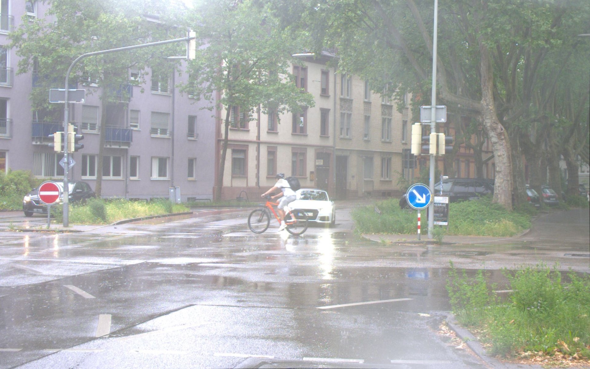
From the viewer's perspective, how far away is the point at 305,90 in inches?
2632

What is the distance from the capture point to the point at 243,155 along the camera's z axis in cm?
7450

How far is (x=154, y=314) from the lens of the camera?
1107 centimetres

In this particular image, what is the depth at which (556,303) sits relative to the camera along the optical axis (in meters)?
10.5

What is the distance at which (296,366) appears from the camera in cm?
843

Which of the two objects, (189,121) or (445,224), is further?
(189,121)

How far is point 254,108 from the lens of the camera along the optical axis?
207 feet

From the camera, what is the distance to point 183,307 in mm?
11768

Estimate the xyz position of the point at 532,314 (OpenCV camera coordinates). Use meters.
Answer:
(2.38, 1.31, 10.45)

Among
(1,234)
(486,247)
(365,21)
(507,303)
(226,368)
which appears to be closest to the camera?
(226,368)

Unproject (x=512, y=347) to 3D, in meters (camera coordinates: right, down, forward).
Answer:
(1.83, 1.38, 8.79)

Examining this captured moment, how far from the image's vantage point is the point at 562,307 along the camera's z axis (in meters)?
10.4

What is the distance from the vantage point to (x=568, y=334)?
9295 millimetres

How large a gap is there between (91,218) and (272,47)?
2985cm

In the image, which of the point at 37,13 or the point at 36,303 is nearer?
the point at 36,303

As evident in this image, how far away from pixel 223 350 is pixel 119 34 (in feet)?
140

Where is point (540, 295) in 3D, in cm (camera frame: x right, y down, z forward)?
(246, 114, 1050)

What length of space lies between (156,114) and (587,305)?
56.7m

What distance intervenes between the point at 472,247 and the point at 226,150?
154ft

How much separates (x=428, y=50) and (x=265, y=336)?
33.8 m

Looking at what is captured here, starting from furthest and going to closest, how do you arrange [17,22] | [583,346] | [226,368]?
[17,22] > [583,346] > [226,368]

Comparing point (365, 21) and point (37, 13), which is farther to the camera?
point (37, 13)

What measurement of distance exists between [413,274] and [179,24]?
31.5m
